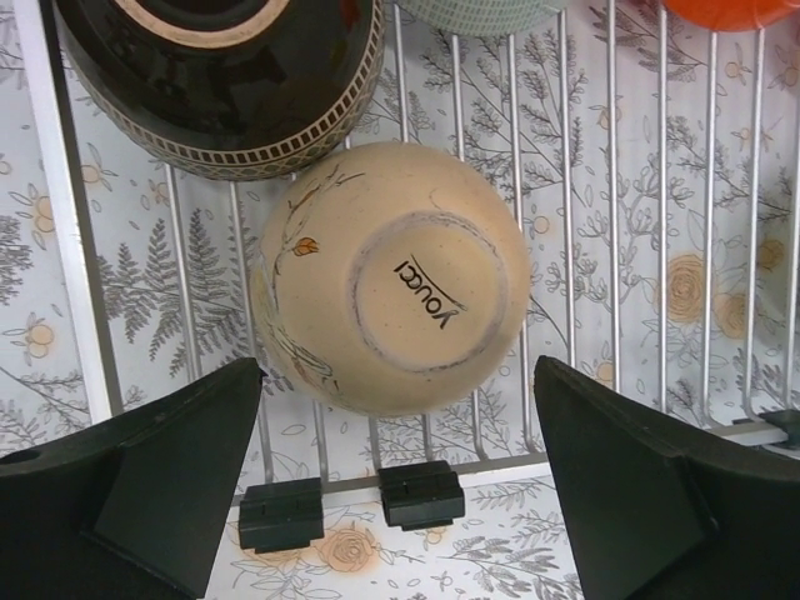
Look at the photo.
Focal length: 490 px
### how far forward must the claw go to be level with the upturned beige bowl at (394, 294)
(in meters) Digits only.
0.014

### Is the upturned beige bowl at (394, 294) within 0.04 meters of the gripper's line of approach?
Yep.

